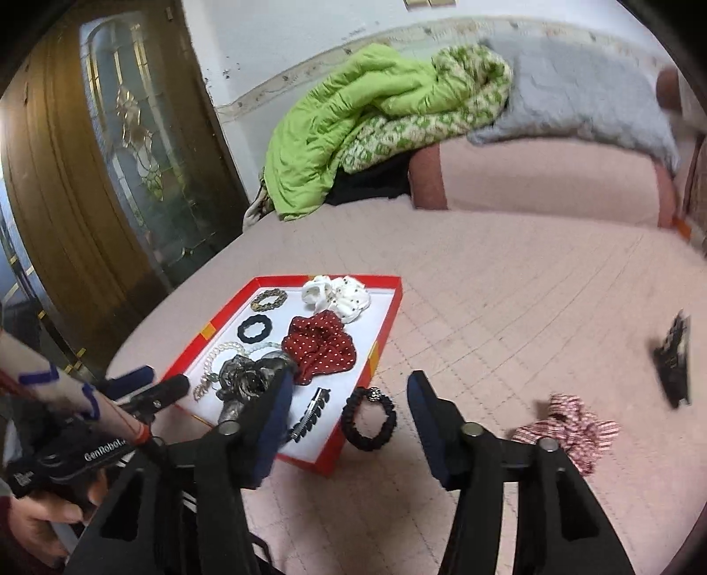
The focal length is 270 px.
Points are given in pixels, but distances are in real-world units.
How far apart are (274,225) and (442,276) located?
57.0 cm

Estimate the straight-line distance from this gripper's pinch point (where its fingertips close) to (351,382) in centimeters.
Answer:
14.5

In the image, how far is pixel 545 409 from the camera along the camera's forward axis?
185mm

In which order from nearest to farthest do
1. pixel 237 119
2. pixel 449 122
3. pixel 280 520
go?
1. pixel 280 520
2. pixel 449 122
3. pixel 237 119

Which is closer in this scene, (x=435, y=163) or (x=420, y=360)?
(x=420, y=360)

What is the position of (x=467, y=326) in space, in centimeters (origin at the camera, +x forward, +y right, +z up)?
(29.7, 14.0, -2.5)

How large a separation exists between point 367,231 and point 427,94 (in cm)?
41.1

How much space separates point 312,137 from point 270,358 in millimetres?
708

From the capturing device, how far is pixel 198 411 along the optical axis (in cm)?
27.7

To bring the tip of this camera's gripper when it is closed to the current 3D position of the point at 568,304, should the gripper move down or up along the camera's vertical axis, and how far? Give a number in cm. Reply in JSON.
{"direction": "up", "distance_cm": 3.8}

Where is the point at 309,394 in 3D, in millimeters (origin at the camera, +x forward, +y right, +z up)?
(266, -41, -92)

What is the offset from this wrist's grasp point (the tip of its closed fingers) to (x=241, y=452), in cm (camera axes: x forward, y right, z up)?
(-6.1, -3.3, -0.8)

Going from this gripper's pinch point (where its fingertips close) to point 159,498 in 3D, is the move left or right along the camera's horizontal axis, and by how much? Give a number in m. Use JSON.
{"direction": "left", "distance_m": 0.051}

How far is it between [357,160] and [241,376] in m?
0.669

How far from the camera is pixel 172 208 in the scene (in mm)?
900

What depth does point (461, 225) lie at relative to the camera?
512mm

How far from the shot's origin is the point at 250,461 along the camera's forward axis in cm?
6.6

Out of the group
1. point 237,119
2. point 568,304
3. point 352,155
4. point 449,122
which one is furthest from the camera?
point 237,119

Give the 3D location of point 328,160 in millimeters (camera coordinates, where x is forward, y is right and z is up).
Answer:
(735, -62, 434)

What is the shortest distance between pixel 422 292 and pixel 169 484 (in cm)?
36.0

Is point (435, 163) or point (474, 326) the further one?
point (435, 163)

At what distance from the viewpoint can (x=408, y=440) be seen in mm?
206

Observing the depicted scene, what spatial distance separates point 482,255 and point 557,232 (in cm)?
20.1

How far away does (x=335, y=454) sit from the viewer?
0.658 ft

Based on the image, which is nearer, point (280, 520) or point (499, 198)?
point (280, 520)

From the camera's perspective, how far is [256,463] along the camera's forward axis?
66mm

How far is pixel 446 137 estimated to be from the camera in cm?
55.9
